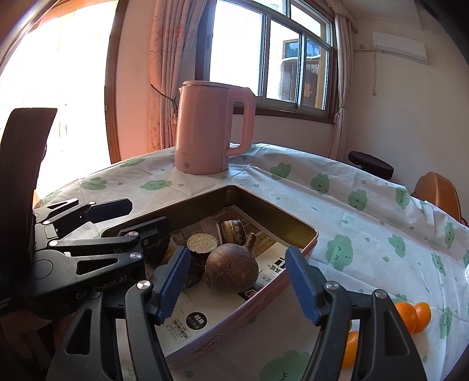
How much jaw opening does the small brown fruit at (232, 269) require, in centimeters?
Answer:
about 4.5 cm
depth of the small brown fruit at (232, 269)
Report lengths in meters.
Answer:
about 0.139 m
